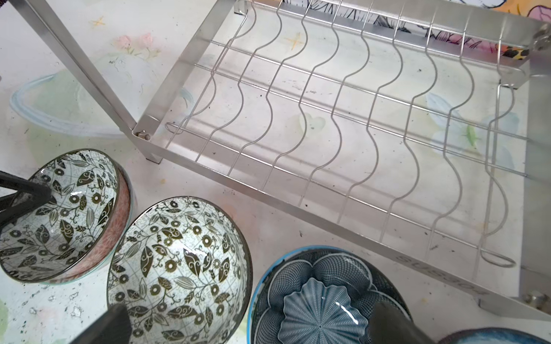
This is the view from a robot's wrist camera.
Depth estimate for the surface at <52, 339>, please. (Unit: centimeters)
22.3
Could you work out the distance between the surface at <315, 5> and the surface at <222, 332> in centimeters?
39.5
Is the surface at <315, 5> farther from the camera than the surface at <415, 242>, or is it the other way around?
surface at <315, 5>
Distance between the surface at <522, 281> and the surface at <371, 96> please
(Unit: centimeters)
22.3
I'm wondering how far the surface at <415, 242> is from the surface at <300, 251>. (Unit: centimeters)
13.9
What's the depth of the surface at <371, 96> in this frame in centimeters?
33.9
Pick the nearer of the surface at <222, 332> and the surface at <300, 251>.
surface at <222, 332>
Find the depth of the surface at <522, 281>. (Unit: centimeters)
21.9
